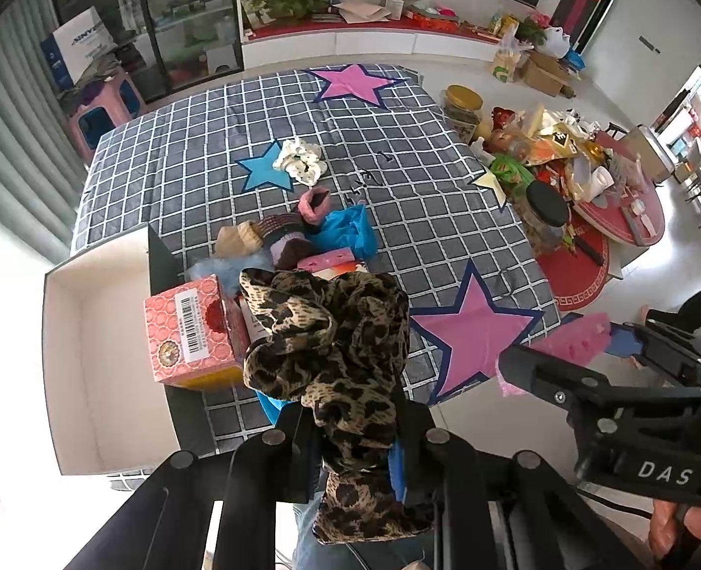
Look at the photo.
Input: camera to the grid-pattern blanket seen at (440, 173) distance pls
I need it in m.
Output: 0.517 meters
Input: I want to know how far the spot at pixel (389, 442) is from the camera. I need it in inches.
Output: 3.0 inches
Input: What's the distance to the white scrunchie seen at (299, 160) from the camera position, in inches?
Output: 18.6 inches
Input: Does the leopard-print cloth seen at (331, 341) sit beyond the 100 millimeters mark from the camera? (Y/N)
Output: N
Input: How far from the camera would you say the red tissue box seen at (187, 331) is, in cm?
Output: 22.3 centimeters
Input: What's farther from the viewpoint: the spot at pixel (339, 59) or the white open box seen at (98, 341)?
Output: the spot at pixel (339, 59)
